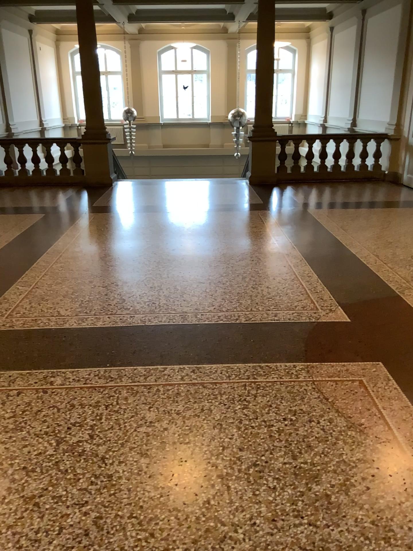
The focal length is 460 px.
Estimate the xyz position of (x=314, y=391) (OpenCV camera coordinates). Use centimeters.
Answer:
(60, 67, 252)

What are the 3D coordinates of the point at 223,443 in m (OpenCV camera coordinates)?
(0.08, 0.81, 2.14)

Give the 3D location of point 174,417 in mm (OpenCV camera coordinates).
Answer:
(-159, 752, 2326)

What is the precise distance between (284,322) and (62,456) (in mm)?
1802

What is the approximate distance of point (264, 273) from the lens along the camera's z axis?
428 centimetres

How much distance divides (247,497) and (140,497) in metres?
0.43

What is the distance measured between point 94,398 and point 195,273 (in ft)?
6.57

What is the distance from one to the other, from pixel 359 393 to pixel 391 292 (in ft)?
5.19

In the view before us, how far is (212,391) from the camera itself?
8.32ft

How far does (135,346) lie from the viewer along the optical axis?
118 inches

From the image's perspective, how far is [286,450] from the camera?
2090mm

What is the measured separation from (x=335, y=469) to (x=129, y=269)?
9.55ft

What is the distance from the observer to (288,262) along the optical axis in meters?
4.54

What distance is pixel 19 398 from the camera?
2486mm

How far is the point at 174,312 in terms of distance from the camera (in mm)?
3512

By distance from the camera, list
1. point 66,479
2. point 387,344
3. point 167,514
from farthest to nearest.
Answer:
1. point 387,344
2. point 66,479
3. point 167,514

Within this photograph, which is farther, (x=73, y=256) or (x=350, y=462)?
(x=73, y=256)

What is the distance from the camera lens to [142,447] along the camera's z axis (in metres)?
2.12

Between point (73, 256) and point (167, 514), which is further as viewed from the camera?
point (73, 256)

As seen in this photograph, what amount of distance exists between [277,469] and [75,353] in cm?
153

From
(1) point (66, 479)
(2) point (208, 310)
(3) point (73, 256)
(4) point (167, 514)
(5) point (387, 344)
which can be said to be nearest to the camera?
(4) point (167, 514)

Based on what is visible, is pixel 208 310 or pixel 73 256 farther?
pixel 73 256

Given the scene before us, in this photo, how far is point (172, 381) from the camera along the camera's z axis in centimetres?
263
